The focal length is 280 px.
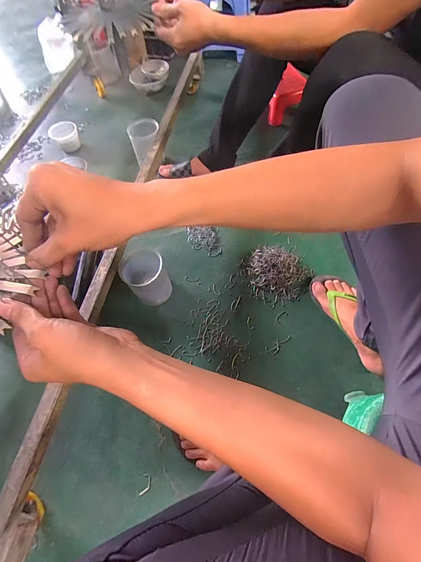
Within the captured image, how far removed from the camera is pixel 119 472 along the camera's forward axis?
0.579 m

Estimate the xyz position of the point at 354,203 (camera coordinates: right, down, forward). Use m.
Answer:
(0.136, -0.073, 0.265)

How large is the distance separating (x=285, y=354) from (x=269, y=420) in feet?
1.466

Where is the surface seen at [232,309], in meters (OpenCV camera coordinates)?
(0.057, 0.073, 0.731)

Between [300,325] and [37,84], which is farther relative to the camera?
[37,84]

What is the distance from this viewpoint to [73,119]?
115.5 centimetres

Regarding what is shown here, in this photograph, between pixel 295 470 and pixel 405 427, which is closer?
pixel 295 470

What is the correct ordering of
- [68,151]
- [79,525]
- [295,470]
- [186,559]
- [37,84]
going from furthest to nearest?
[37,84]
[68,151]
[79,525]
[295,470]
[186,559]

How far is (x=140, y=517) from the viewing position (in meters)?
0.527

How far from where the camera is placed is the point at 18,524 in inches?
17.52

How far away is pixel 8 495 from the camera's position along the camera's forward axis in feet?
1.432

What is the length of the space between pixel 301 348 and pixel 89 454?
1.723 feet

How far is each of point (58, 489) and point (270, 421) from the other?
1.859 ft

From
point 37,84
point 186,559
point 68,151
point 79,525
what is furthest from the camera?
point 37,84

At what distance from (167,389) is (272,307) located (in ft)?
1.702

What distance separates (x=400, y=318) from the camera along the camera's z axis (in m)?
0.353

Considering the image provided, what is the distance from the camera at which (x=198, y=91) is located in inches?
46.38

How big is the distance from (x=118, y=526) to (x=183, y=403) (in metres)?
0.472

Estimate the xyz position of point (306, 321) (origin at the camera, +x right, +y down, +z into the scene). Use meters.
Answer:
(0.240, 0.102, 0.702)

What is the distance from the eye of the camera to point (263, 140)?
1.070m

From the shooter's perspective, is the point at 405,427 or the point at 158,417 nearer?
the point at 158,417

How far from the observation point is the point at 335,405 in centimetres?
60.8

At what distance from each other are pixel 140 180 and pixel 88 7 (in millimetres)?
340
